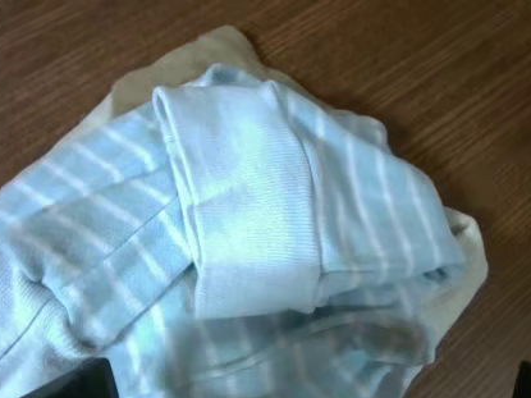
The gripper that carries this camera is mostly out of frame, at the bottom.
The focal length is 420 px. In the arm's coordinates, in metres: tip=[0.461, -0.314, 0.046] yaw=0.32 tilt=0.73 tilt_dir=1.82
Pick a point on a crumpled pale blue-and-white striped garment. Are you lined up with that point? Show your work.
Crumpled pale blue-and-white striped garment: at (292, 243)
Going straight down, the gripper lands at: (317, 374)
Error right in the image: about -0.009 m
Error up in the image: about 0.037 m
Image right, in the arm's axes = (cos(yaw), sin(yaw)) = (cos(0.32), sin(0.32)) = (0.949, 0.315)
Image up, in the arm's axes = (-sin(yaw), cos(yaw)) = (-0.315, 0.949)
Move = error right * image right + error up * image up = -0.009 * (0.949, 0.315) + 0.037 * (-0.315, 0.949) = (-0.020, 0.032) m
New position = tip + move = (0.461, -0.314) + (-0.020, 0.032) = (0.441, -0.282) m
Distance to move = sqrt((-0.020)^2 + 0.032^2) = 0.038 m
Lined up (within 0.02 m)? 0.038 >= 0.02, so no
